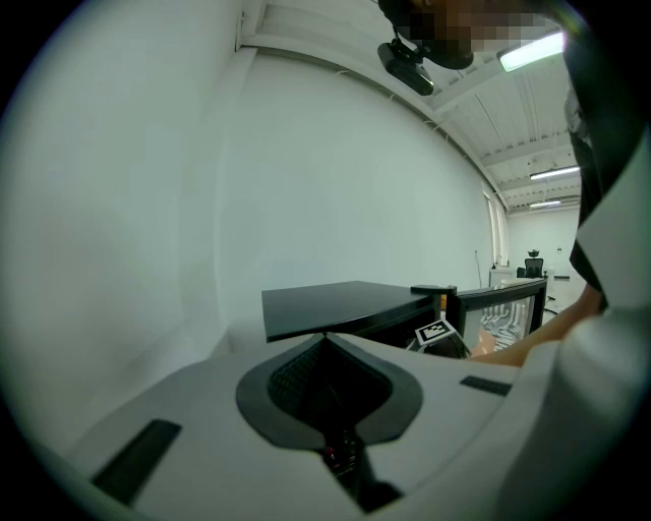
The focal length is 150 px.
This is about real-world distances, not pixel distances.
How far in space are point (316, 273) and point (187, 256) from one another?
1.791 ft

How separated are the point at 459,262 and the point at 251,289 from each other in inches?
76.05

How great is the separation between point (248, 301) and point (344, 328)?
52.4 cm

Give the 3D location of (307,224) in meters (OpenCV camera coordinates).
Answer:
(-0.086, -0.168, 0.706)

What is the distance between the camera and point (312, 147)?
0.73 m

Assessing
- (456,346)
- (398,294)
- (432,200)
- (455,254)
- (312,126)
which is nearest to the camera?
(456,346)

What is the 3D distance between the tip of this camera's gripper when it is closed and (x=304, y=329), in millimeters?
88

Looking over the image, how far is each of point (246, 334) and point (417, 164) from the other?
1742 mm

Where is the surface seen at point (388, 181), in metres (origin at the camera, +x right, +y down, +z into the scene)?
(0.425, -0.539, 0.943)

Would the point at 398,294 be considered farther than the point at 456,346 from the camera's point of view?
Yes

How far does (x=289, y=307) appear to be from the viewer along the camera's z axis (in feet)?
0.93

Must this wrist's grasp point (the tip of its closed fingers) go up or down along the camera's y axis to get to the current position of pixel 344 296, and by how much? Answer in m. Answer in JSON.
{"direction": "down", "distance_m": 0.033}

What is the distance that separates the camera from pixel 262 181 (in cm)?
62.4

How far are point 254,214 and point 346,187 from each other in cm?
50.5

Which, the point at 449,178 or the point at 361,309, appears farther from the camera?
the point at 449,178

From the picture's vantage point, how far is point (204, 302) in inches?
19.40

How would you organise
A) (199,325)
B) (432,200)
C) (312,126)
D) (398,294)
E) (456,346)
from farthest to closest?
1. (432,200)
2. (312,126)
3. (199,325)
4. (398,294)
5. (456,346)

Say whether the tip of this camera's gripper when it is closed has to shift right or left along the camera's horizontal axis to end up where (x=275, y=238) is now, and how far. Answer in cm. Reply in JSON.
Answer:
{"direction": "left", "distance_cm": 22.8}

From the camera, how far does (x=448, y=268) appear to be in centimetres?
124.7

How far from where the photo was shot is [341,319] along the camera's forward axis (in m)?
0.21

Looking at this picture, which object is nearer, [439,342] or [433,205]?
[439,342]

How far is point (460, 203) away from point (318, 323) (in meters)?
2.26

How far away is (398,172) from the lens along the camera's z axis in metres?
1.00

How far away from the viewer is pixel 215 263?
53.5 cm

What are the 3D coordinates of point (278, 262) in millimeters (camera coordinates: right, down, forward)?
(-206, 8, 645)

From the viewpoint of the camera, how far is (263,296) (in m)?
0.39

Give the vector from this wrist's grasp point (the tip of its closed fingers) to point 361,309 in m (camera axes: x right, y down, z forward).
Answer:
(0.052, 0.031, 0.140)
